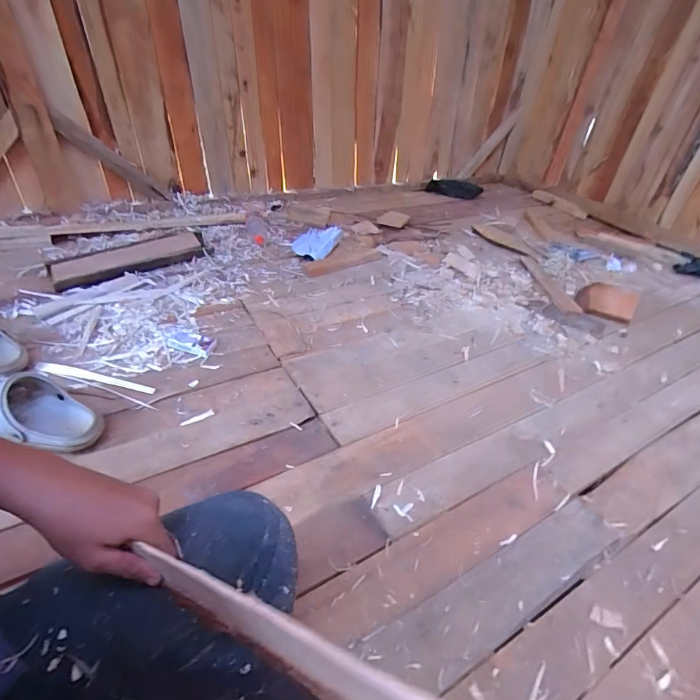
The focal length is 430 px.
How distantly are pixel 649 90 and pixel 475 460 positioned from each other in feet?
5.887

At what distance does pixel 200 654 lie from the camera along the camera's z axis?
0.359 metres

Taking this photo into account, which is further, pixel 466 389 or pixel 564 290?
pixel 564 290

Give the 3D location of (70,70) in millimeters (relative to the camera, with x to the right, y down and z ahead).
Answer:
(-808, -808, 1247)

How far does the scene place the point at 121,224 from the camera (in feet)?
4.489

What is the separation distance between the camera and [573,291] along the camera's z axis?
4.485 ft

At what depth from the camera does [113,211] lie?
141.2 cm

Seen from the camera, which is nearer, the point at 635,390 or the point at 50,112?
the point at 635,390

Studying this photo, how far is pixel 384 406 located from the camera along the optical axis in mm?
891

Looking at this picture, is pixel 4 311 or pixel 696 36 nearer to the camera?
pixel 4 311

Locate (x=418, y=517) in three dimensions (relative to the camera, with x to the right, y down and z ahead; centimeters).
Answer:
(11.2, 27.6, 70.8)

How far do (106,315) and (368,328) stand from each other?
0.637 metres

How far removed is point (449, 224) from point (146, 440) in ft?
4.471

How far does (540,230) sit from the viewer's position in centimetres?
183.8

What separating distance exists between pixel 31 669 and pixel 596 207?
2413mm

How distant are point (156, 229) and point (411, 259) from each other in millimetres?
823

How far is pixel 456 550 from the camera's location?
66.6 cm

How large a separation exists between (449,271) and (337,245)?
38.1 centimetres

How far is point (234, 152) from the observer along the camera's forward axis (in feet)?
5.254

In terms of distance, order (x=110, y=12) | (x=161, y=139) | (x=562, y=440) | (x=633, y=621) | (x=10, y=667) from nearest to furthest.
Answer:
(x=10, y=667), (x=633, y=621), (x=562, y=440), (x=110, y=12), (x=161, y=139)

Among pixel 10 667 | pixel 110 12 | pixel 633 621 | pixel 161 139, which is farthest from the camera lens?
pixel 161 139

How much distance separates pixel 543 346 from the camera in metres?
1.126

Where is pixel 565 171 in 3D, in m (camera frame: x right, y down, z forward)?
(1.011, -0.837, 2.021)
